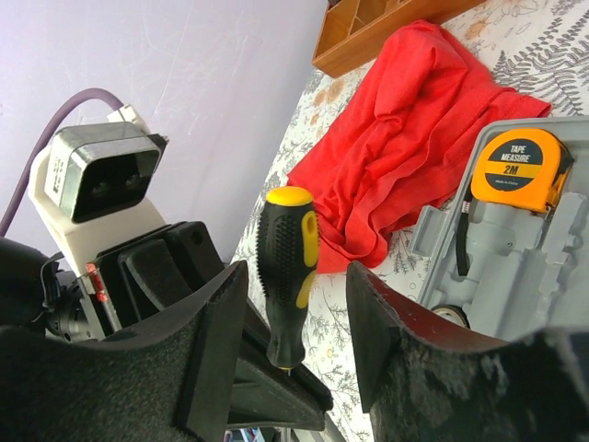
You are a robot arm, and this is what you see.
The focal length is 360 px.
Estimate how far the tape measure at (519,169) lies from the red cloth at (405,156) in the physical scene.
12.1cm

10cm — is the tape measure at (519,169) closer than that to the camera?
No

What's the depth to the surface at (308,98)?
62.5cm

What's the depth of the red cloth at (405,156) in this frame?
36.0cm

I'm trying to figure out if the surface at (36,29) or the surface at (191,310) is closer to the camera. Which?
The surface at (191,310)

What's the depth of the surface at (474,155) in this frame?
29.1cm

